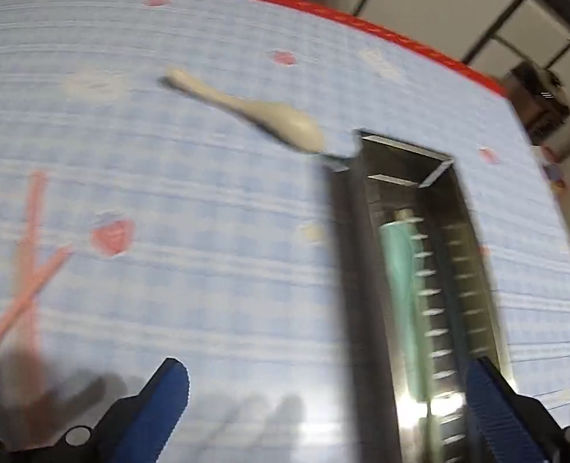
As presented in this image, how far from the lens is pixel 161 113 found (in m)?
0.26

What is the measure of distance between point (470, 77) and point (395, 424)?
0.54 meters

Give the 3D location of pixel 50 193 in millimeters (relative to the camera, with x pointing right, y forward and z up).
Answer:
(-159, 205, 29)

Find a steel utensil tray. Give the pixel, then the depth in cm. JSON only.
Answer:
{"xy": [357, 334], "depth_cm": 21.8}

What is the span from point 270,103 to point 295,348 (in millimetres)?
188

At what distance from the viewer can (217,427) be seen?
16.9 centimetres

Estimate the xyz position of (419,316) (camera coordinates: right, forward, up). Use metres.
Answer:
(0.096, 0.238, -0.060)

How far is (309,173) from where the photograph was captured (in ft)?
0.90

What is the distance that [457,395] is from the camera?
21.4 cm

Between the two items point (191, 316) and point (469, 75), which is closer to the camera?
point (191, 316)

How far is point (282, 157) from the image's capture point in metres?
0.27

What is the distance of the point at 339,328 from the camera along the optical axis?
8.56 inches

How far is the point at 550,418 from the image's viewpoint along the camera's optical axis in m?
0.06

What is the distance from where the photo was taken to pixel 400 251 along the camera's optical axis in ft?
0.79

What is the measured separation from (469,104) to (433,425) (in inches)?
16.60

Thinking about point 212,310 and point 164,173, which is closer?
point 212,310

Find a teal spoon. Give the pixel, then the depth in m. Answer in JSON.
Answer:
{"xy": [401, 264], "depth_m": 0.237}

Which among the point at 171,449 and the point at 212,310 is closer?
the point at 171,449

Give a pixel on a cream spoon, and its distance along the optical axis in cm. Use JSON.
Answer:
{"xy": [264, 116], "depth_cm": 27.5}

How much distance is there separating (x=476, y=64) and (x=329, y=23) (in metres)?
1.14
